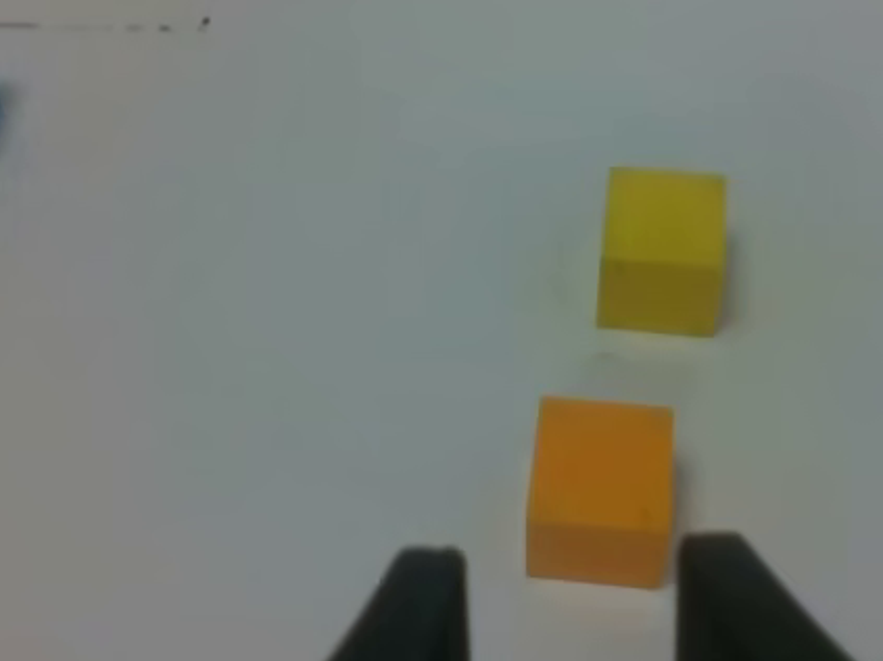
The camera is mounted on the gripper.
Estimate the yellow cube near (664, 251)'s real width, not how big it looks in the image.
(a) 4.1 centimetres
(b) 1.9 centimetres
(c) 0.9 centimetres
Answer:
a
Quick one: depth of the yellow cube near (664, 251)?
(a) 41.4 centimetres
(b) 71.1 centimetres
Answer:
a
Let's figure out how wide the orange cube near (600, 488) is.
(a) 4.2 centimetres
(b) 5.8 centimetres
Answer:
a
